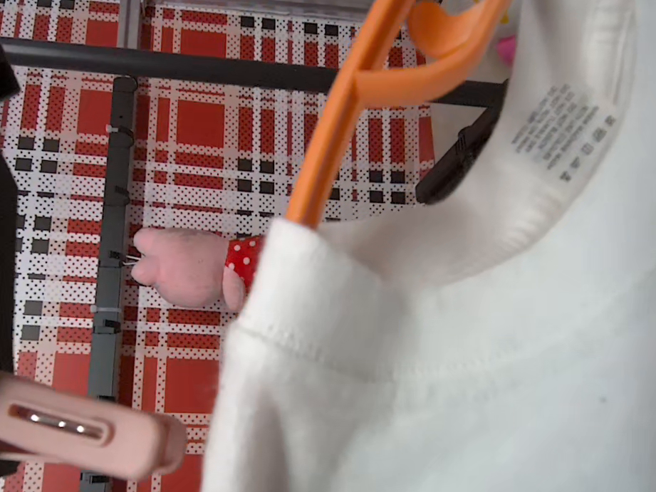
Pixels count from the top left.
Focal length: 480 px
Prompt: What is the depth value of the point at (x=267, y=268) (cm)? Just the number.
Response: 8.7

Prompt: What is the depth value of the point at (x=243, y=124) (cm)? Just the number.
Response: 73.8

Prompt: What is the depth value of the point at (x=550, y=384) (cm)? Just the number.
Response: 10.1

